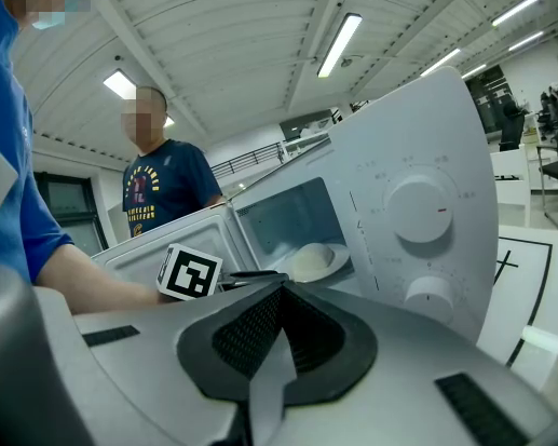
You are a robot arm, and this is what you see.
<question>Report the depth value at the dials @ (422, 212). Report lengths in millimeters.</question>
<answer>approx. 73 millimeters</answer>
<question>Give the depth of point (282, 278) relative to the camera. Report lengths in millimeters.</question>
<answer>approx. 276 millimeters</answer>
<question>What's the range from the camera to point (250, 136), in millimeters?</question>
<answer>approx. 3874 millimeters</answer>
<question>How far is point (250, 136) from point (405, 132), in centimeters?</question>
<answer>approx. 447.2 centimeters</answer>
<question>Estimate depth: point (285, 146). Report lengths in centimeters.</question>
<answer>approx. 279.0 centimeters</answer>
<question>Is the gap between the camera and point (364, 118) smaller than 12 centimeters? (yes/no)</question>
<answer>yes</answer>
